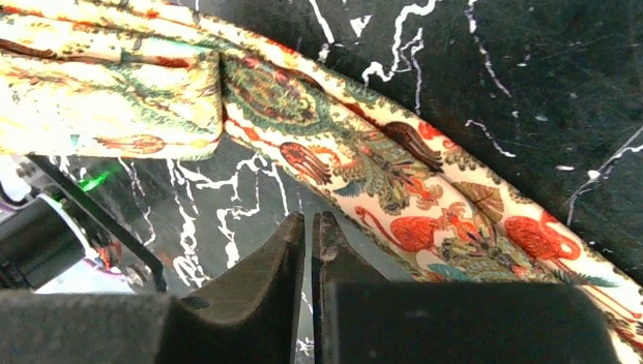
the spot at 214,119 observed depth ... 12.1 cm.
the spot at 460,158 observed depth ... 10.4 cm.
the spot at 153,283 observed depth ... 34.5 cm.
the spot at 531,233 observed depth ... 10.2 cm.
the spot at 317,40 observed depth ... 11.6 cm.
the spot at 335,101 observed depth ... 11.2 cm.
